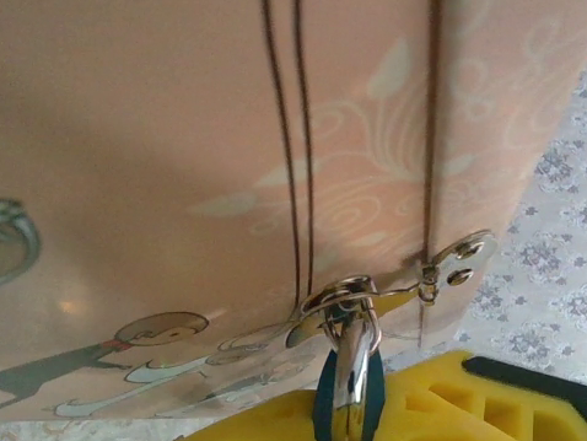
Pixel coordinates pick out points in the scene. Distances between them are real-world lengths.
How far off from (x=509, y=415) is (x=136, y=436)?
23.6cm

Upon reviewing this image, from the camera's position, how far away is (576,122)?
0.56m

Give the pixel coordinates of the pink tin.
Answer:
(182, 123)

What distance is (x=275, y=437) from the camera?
0.07m

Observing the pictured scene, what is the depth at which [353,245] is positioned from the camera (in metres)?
0.07

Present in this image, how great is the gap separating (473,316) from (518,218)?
0.14 m

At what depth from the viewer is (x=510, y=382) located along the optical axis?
0.11m

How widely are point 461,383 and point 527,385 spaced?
0.02 meters

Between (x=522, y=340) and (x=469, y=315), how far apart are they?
0.07 m

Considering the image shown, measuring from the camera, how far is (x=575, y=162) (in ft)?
1.86

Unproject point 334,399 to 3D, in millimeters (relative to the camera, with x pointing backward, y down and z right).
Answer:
(-72, 27, 6)

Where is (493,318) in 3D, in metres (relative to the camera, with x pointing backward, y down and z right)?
(-0.608, 0.129, 0.262)

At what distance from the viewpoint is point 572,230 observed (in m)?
0.57

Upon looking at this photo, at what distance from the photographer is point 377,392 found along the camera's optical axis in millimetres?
78

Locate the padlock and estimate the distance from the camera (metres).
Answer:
[332,412], 0.075 metres

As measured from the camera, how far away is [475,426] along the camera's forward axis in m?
0.07

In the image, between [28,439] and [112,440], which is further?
[112,440]
